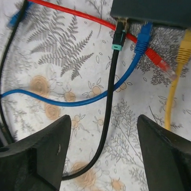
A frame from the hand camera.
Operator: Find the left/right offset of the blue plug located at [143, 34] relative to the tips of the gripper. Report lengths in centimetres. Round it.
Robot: 4 to the right
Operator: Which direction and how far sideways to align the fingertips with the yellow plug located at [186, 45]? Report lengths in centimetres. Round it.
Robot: 8 to the right
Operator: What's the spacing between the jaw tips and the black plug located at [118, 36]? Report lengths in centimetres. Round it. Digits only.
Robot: 10
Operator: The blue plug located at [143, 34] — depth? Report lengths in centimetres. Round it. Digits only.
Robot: 18
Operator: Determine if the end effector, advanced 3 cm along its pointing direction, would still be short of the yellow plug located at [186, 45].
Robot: yes
